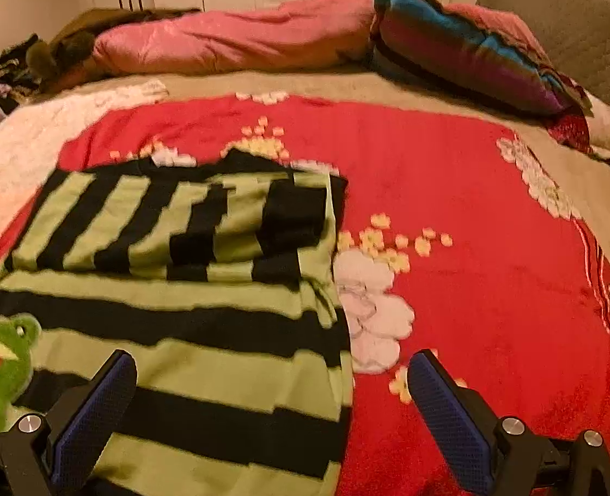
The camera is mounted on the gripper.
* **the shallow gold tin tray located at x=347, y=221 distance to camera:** Can't see any shallow gold tin tray.
* **pink duvet (x, y):** x=237, y=38
* **point x=504, y=404 observed depth:** 21 cm.
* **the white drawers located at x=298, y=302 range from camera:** No white drawers in this image.
